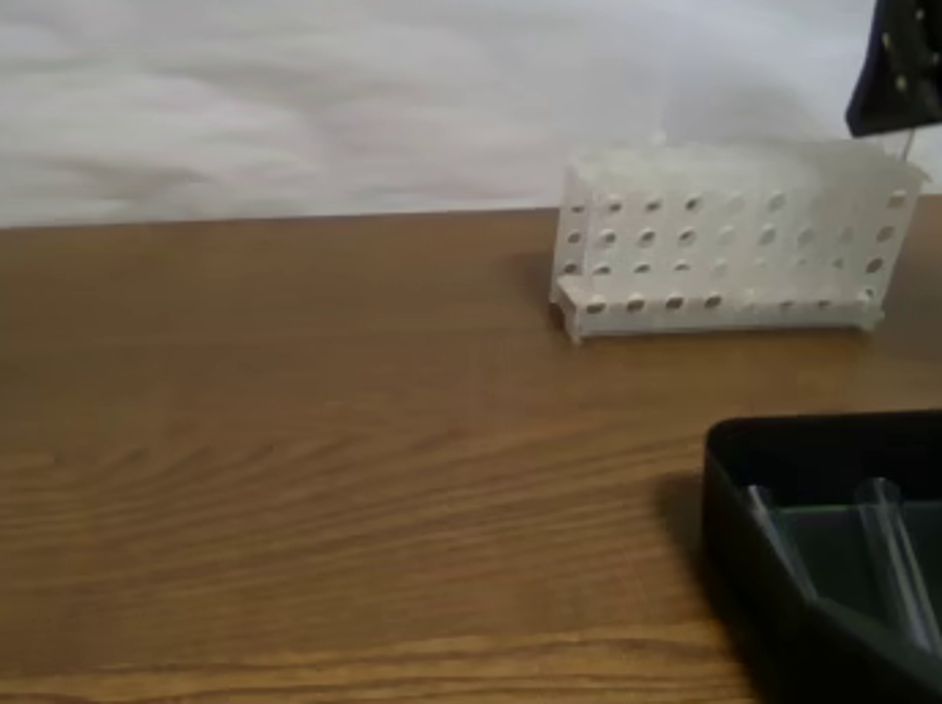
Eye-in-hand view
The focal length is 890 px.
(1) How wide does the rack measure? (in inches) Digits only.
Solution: 4.0
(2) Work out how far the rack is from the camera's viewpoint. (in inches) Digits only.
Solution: 18.6
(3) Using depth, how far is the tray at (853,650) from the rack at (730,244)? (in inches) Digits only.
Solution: 16.8
